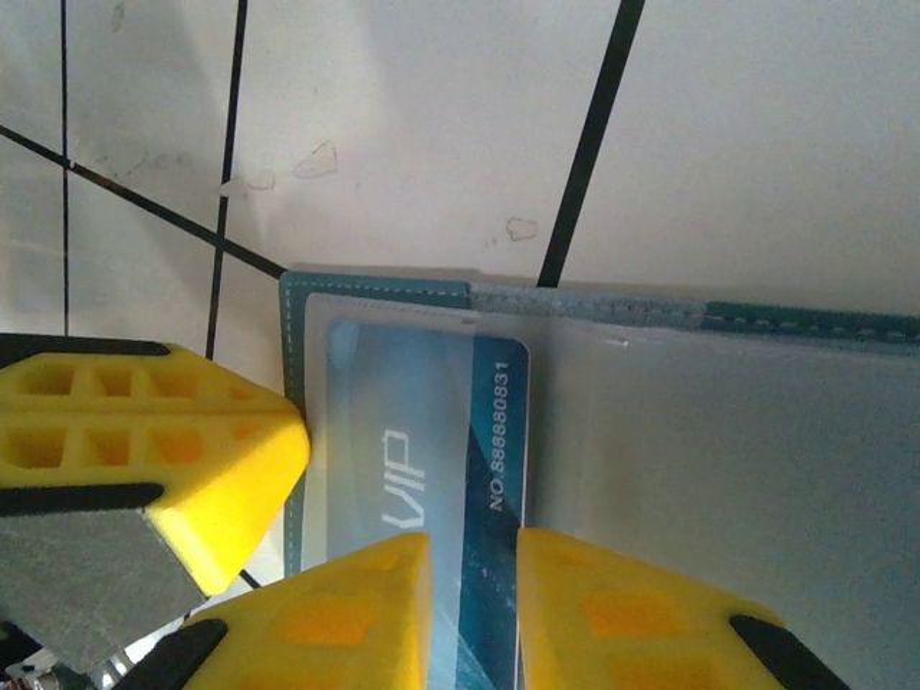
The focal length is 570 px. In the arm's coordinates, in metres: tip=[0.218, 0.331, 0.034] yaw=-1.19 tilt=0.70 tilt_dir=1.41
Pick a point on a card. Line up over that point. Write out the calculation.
Card: at (431, 431)
Where the gripper would land: (515, 530)
Error right in the picture ≈ -0.019 m
Error up in the picture ≈ 0.016 m
Picture right, in the arm's axes = (cos(yaw), sin(yaw)) = (cos(-1.19), sin(-1.19)) = (0.372, -0.928)
Picture up, in the arm's axes = (-sin(yaw), cos(yaw)) = (0.928, 0.372)
Move = error right × picture right + error up × picture up = -0.019 × (0.372, -0.928) + 0.016 × (0.928, 0.372) = (0.008, 0.024) m
New position = tip + move = (0.218, 0.331) + (0.008, 0.024) = (0.226, 0.355) m
Distance to move = √(0.008² + 0.024²) = 0.025 m
Lined up before the move (within 0.02 m)? 0.025 ≥ 0.02, so no
